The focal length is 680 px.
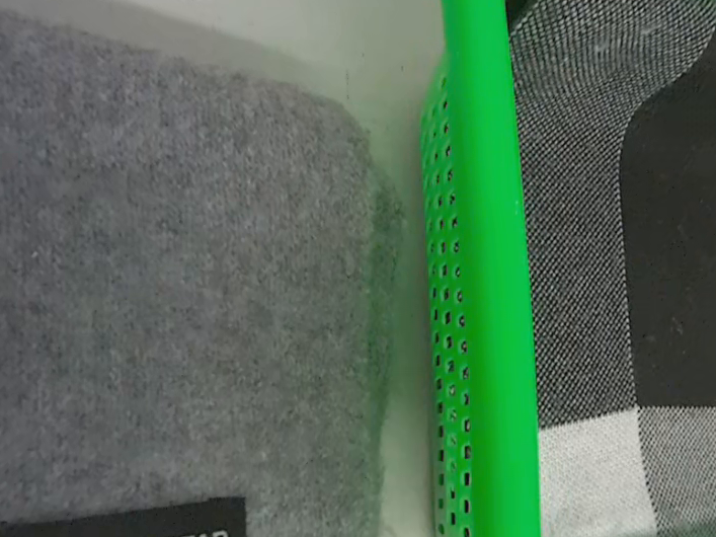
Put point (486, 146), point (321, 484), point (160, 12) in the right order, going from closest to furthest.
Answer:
point (486, 146) → point (321, 484) → point (160, 12)

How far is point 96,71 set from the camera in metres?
0.195

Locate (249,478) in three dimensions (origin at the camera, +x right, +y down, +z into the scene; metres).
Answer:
(-0.028, 0.053, 0.185)

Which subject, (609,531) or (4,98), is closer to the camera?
(4,98)

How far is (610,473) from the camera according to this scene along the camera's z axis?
0.752 feet

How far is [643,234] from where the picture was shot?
25.8 cm

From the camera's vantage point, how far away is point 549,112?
0.242 meters

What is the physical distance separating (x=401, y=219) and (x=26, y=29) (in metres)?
0.125

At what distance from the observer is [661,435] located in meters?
0.245

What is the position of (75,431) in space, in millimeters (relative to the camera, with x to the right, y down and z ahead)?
(-66, 37, 170)

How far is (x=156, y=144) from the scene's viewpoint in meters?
0.196

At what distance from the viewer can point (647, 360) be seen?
0.247m

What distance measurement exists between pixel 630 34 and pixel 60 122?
0.590ft

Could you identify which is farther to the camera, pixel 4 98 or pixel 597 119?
pixel 597 119

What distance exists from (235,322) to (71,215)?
0.156ft

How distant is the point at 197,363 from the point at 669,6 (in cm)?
18.8

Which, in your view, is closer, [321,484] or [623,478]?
[321,484]

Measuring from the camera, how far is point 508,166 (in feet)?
0.539

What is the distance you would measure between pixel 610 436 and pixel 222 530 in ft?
0.447

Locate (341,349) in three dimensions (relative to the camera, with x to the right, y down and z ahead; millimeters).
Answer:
(-3, 23, 208)

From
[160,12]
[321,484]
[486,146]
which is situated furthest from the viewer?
[160,12]

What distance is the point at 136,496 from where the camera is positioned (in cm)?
17.2

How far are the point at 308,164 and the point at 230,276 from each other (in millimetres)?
45
